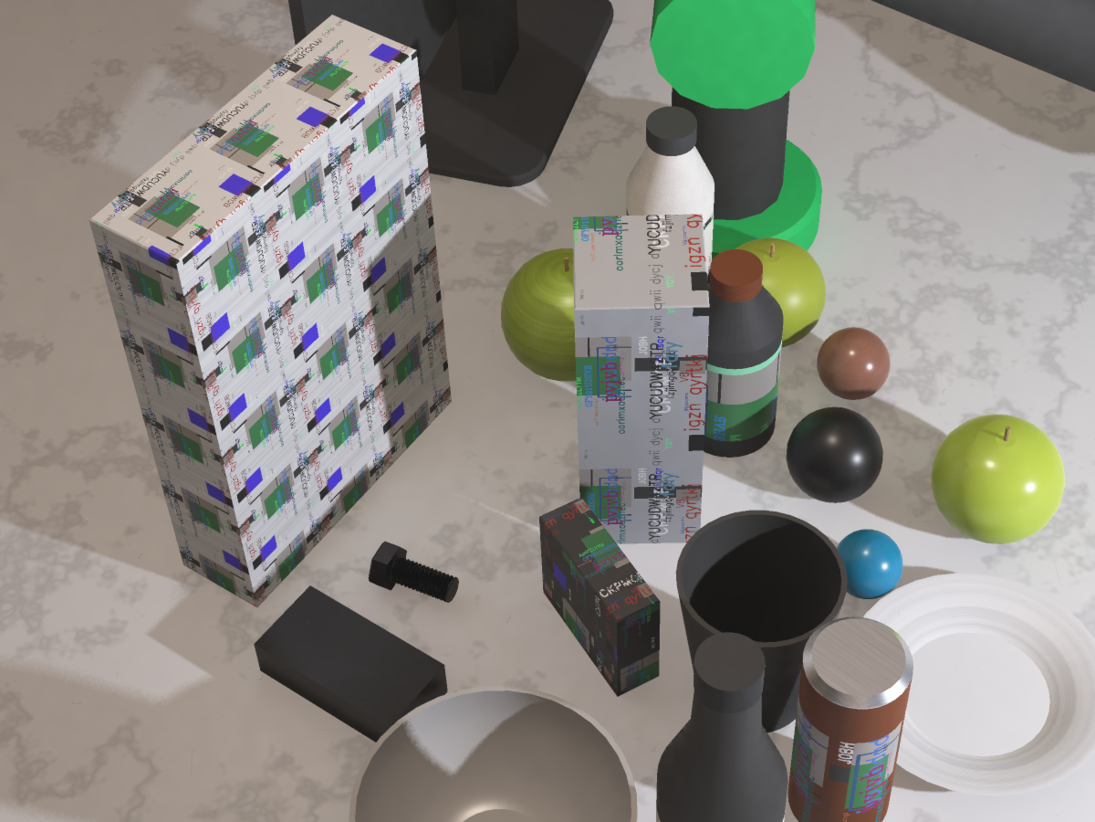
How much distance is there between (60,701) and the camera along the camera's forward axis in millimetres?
1133

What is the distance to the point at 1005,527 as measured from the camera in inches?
45.14

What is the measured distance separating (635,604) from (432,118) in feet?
1.62

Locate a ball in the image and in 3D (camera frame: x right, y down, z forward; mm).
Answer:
(834, 455), at (166, 26, 1169)

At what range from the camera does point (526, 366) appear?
1258mm

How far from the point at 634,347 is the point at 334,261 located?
6.58 inches

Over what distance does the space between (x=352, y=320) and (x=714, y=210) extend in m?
0.30

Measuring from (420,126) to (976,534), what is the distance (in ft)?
1.28

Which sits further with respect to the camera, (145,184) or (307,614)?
(307,614)

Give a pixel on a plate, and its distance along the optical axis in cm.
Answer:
(992,684), 111.7 cm

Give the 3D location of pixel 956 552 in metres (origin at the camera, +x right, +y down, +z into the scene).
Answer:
(0.239, 0.082, 1.183)

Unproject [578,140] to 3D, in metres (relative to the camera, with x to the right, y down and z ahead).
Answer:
(0.022, -0.191, 1.433)

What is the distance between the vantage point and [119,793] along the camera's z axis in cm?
109.3

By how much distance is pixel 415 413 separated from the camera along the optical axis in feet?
4.06

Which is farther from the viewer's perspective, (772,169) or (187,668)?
(772,169)

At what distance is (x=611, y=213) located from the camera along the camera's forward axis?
1.38 meters

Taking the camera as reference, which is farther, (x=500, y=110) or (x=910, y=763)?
(x=500, y=110)

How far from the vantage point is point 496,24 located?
4.656ft

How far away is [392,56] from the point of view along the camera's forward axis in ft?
3.48
